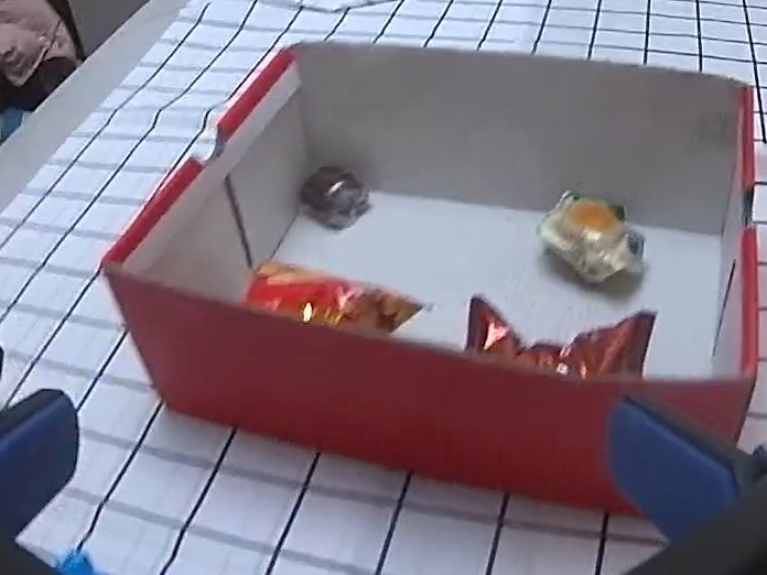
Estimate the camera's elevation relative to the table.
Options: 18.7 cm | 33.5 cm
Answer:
33.5 cm
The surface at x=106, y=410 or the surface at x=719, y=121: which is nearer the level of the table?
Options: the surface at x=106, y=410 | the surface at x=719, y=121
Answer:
the surface at x=106, y=410
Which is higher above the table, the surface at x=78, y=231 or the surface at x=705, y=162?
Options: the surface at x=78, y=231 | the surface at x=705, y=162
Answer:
the surface at x=705, y=162
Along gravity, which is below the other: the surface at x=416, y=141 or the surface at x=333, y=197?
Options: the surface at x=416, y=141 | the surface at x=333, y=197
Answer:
the surface at x=333, y=197
